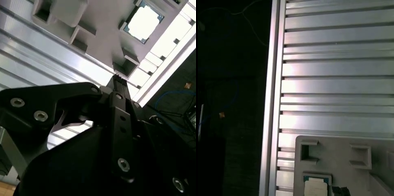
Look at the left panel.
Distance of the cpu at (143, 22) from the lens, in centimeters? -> It's roughly 26.9 cm from the lens.
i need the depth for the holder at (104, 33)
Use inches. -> About 11.6 in from the camera.
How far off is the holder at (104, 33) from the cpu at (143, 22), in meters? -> 0.070 m
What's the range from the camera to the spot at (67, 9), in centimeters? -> Estimated at 15.4 cm.
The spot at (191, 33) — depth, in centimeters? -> I'd estimate 29.5 cm.
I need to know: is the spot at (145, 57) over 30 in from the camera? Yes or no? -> No
